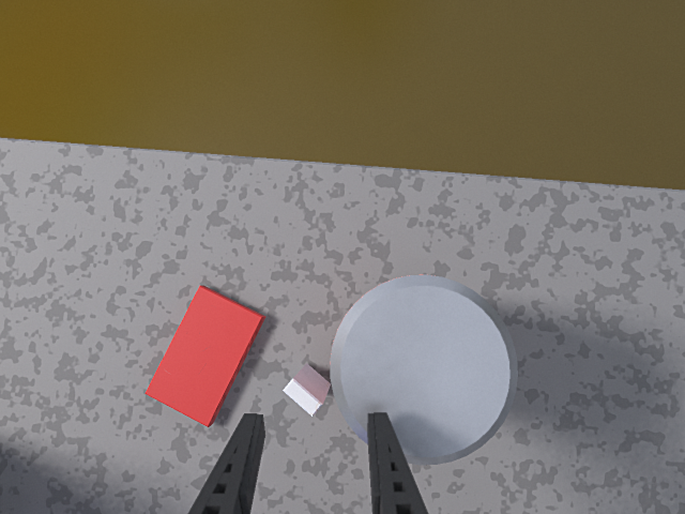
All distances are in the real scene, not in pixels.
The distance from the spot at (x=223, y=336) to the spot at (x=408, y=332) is 15 centimetres.
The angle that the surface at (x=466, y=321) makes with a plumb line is 90 degrees.
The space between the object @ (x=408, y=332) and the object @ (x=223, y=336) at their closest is 5 centimetres.
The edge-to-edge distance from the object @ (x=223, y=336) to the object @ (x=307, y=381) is 3 centimetres.
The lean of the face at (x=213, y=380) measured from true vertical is 90 degrees.
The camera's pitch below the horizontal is 84 degrees.
